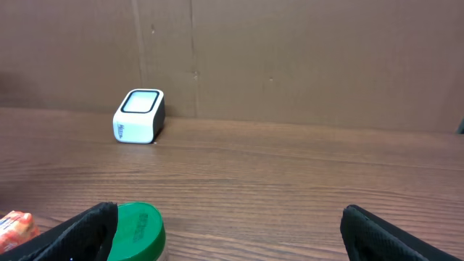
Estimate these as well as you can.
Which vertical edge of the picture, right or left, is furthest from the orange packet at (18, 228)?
Right

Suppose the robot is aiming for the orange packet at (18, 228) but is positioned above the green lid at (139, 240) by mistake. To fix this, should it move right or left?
Left

